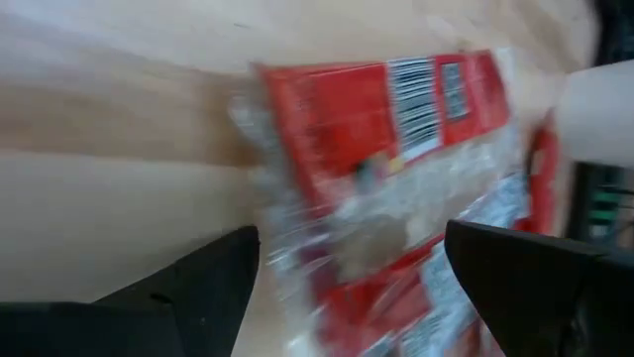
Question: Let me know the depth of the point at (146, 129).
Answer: 84 mm.

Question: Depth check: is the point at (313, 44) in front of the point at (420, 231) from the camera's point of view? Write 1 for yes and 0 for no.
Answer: 1

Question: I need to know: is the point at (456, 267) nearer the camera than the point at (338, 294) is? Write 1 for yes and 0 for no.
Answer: 1

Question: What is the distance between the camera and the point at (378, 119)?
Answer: 127 mm.

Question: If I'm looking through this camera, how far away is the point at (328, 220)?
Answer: 121 mm.

